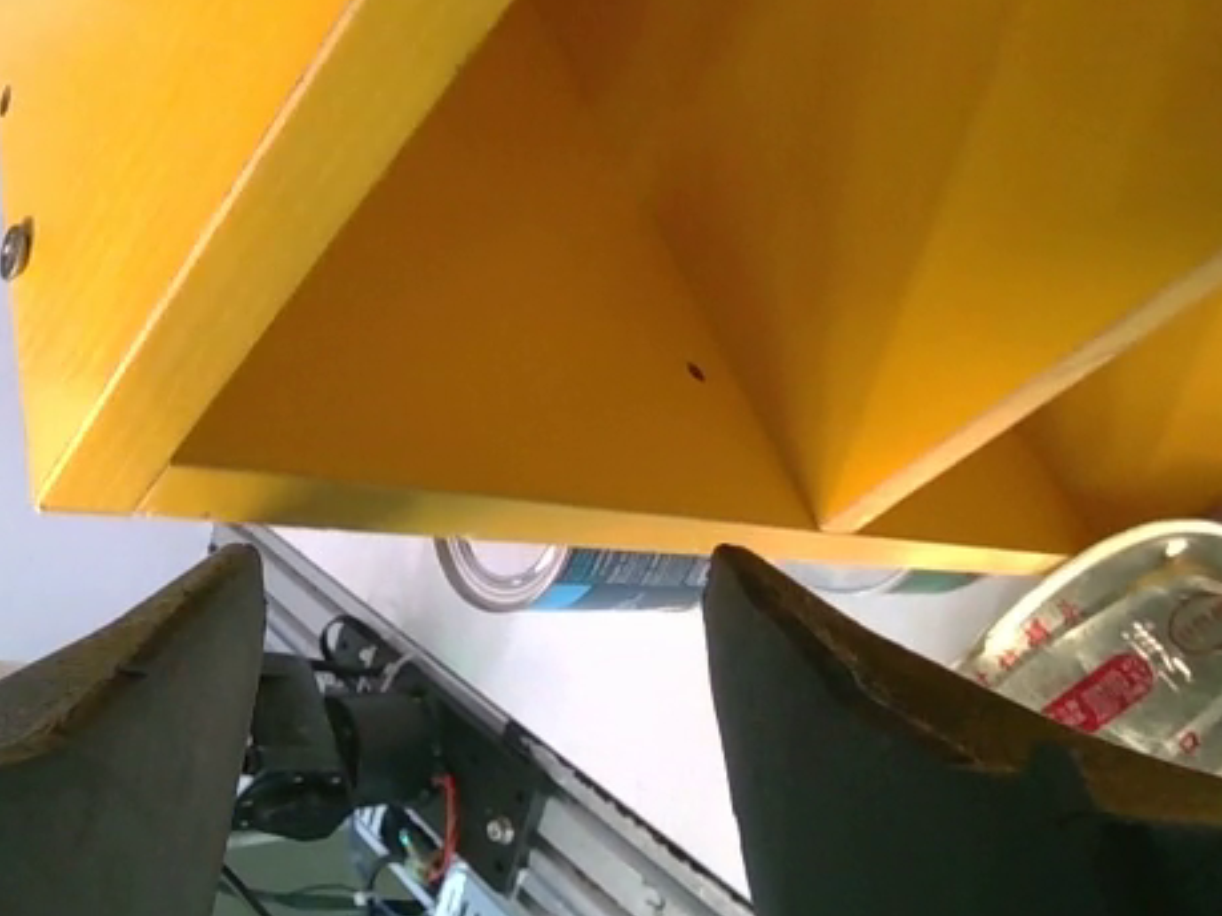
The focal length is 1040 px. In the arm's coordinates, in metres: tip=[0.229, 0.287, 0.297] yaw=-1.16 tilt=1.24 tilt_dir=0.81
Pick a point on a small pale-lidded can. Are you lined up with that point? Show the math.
Small pale-lidded can: pixel (1170, 645)
Spot straight below the gripper: (1103, 588)
Gap right in the picture ≈ 0.016 m
Gap up in the picture ≈ -0.017 m
Picture right, in the arm's axes = (cos(yaw), sin(yaw)) = (cos(-1.16), sin(-1.16)) = (0.399, -0.917)
Picture up, in the arm's axes = (-sin(yaw), cos(yaw)) = (0.917, 0.399)
Move = gap right · picture right + gap up · picture up = 0.016 · (0.399, -0.917) + (-0.017) · (0.917, 0.399) = (-0.009, -0.021) m
Target = tip + move = (0.229, 0.287) + (-0.009, -0.021) = (0.220, 0.266) m
Length of the move = √((-0.009)² + (-0.021)²) = 0.023 m
Lined up (within 0.02 m)? 0.023 ≥ 0.02, so no
